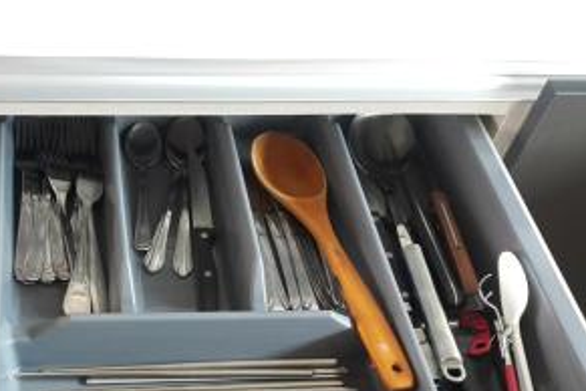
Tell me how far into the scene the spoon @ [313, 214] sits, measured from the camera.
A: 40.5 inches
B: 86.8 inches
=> A
